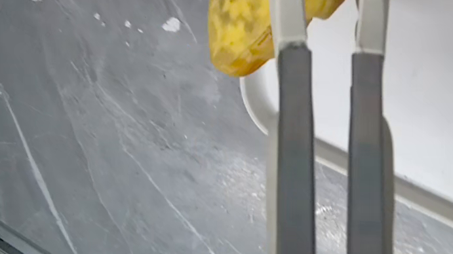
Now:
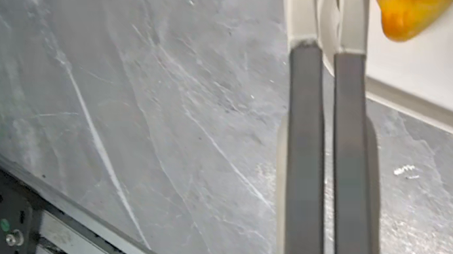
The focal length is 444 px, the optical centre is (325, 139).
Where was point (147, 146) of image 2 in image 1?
[85, 178]
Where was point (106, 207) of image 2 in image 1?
[46, 236]
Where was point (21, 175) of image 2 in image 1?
out of view
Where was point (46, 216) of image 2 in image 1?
out of view
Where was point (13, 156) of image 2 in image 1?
out of view
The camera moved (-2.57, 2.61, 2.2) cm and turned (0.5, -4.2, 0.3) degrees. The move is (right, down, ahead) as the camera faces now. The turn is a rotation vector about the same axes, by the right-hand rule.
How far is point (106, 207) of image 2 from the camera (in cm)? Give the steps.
In image 1: (46, 236)
Lens distortion: small, but non-square pixels can throw off triangulation
Depth by eye ≈ 34.0 cm
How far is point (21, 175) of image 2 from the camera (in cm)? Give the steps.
In image 1: out of view, so can't triangulate
Depth by eye ≈ 37.6 cm
